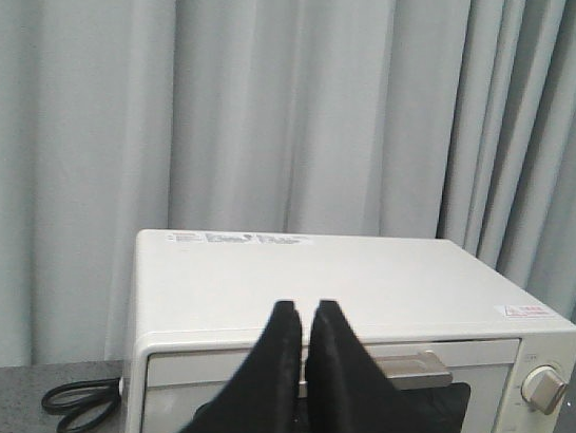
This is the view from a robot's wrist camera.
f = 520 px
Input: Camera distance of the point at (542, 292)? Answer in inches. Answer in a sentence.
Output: The point at (542, 292) sits 33.9 in from the camera.
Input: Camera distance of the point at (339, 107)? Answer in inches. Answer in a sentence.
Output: The point at (339, 107) sits 24.5 in from the camera.
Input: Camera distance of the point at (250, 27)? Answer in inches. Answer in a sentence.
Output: The point at (250, 27) sits 22.2 in from the camera.
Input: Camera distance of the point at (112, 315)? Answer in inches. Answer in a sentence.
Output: The point at (112, 315) sits 24.4 in from the camera.
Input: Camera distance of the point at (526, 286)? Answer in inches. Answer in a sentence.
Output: The point at (526, 286) sits 33.0 in from the camera.
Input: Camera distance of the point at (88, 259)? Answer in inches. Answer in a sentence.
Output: The point at (88, 259) sits 23.9 in from the camera.
